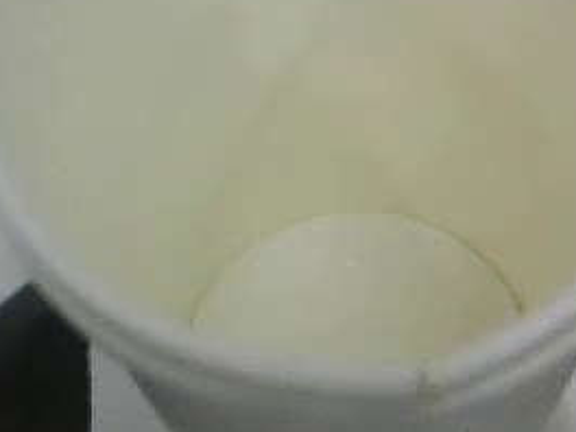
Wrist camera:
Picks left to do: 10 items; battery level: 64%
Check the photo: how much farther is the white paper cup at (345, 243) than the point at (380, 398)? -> 3.9in.
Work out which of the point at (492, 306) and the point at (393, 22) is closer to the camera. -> The point at (393, 22).
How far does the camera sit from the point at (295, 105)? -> 6.1in.
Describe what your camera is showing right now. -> The view looks down into an empty white paper cup with a rolled rim and a round bottom, with a dark object at the lower left edge.
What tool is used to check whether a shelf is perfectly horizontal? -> A spirit level
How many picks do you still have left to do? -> There are 10 items left to pick.
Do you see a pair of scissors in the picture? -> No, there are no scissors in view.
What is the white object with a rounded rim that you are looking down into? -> A paper cup
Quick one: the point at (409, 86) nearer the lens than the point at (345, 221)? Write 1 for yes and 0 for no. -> 1
